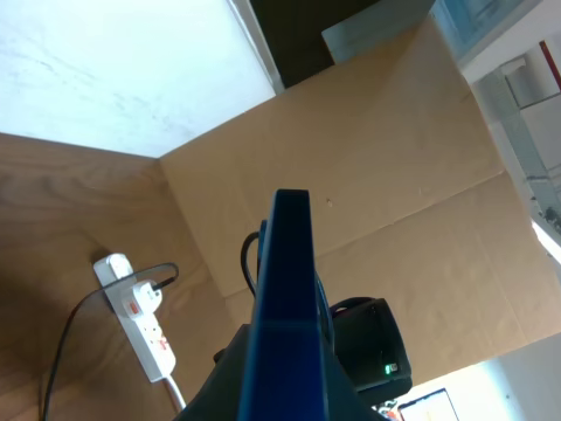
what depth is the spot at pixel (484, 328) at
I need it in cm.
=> 90.0 centimeters
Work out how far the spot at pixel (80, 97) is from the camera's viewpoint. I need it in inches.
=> 20.7 inches
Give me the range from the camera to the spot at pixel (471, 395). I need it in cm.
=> 297.6 centimeters
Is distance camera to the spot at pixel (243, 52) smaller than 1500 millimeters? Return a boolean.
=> True
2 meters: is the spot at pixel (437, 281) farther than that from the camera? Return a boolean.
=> False
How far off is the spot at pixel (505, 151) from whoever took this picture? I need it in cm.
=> 287.7 centimeters
